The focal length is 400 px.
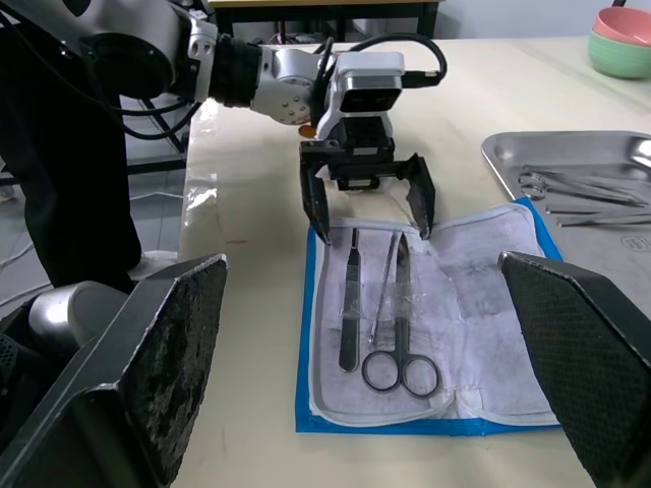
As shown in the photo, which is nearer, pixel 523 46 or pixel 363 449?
pixel 363 449

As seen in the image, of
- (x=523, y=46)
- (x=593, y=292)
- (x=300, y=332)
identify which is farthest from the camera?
(x=523, y=46)

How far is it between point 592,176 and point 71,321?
53.2 cm

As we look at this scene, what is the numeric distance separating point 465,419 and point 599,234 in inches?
8.60

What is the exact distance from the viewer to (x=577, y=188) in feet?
1.233

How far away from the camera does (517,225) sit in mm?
307

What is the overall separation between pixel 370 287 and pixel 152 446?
22.4 centimetres

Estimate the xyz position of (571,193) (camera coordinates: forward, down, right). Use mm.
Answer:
(369, -44, 231)

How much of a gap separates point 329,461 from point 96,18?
312mm

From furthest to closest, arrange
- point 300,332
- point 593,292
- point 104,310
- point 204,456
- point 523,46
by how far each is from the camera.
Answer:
point 523,46 > point 104,310 > point 300,332 > point 204,456 > point 593,292

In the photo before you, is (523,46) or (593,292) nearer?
(593,292)

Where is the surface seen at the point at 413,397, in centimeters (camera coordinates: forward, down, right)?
(21.9, 8.6, 4.9)

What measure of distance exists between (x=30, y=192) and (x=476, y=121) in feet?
2.645

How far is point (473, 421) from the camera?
210 millimetres

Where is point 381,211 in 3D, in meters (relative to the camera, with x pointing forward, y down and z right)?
(0.344, -0.025, 0.049)

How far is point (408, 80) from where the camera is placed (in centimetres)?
29.5

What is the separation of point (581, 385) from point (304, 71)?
327mm

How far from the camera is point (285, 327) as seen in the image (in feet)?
0.844

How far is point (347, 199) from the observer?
35.5 centimetres

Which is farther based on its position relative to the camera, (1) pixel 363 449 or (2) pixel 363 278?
(2) pixel 363 278

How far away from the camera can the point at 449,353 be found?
0.239m

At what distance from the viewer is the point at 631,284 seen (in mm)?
287

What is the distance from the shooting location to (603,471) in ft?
0.216
